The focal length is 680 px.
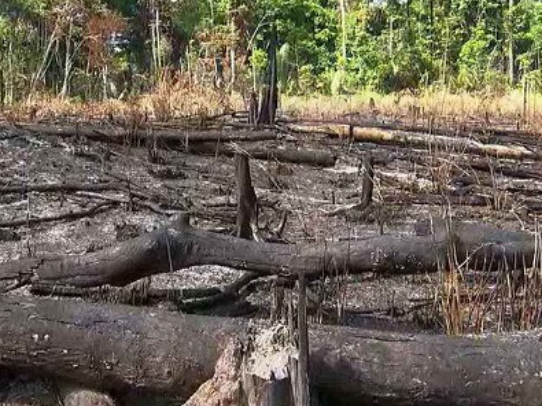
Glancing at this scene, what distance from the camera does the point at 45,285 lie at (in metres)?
2.30

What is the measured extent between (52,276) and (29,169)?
121 inches

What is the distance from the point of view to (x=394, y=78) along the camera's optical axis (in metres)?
19.3

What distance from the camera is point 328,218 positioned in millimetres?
4072

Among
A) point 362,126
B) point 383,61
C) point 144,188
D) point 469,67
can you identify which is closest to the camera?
point 144,188

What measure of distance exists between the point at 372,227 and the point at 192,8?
345 inches

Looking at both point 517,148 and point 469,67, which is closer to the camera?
point 517,148

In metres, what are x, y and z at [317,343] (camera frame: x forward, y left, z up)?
(1.80, -0.12, -0.37)

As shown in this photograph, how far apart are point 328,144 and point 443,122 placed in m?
2.65

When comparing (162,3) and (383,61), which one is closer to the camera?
(162,3)

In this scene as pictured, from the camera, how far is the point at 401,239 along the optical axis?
256 centimetres

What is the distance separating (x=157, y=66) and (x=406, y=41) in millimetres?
15026

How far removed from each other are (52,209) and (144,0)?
1159 cm

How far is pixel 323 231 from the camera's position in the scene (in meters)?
3.78

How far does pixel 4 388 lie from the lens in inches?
78.3

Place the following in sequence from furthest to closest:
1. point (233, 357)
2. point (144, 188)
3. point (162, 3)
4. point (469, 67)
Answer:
1. point (469, 67)
2. point (162, 3)
3. point (144, 188)
4. point (233, 357)

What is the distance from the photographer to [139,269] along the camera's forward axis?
2.31m

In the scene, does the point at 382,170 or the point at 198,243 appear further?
the point at 382,170

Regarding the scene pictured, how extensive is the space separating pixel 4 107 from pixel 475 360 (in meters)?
8.31

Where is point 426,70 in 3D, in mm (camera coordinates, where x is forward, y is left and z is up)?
(21870, -5060, 4325)

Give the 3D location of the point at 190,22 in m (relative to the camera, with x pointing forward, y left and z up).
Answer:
(11.34, 1.37, 3.05)

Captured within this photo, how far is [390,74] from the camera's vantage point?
1965 centimetres

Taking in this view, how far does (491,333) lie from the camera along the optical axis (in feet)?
6.35
